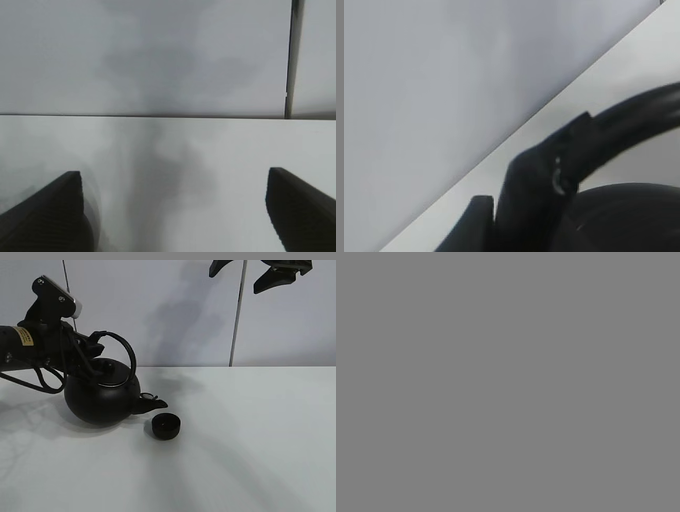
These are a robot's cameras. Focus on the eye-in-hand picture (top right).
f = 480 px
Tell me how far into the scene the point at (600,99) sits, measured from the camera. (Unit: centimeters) approx. 45 centimeters
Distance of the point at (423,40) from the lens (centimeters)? approx. 37 centimeters
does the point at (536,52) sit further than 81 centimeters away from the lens nope
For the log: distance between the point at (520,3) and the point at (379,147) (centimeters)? approx. 17 centimeters
